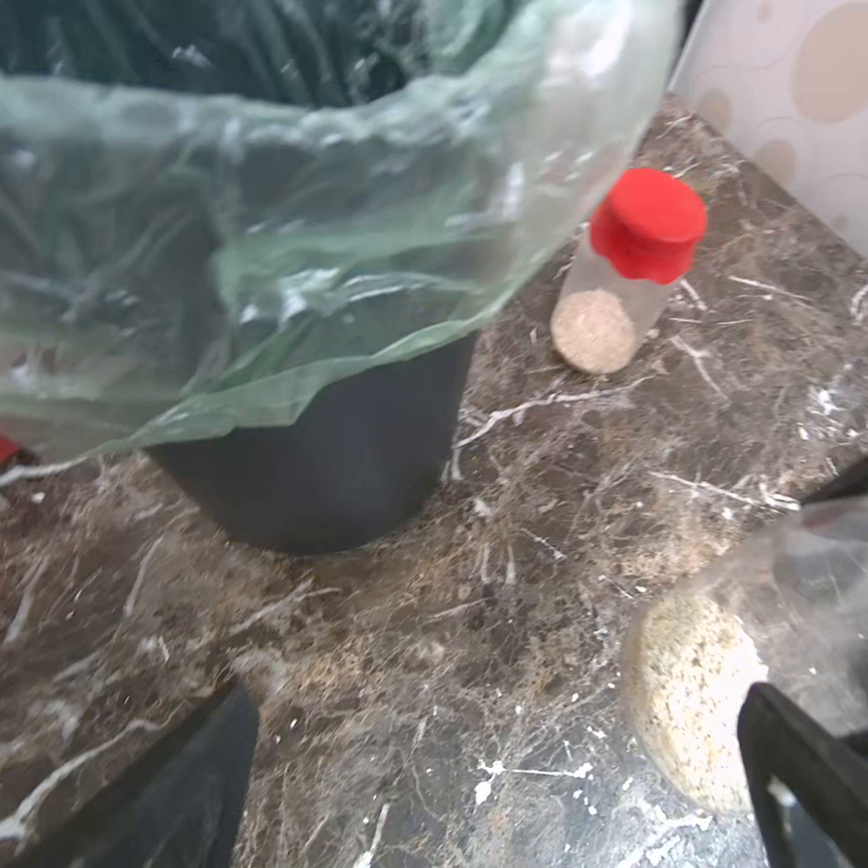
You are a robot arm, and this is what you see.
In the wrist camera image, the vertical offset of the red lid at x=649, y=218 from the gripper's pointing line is 6 cm up.
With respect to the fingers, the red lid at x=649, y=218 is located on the right.
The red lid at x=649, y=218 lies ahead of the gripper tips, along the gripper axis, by 25 cm.
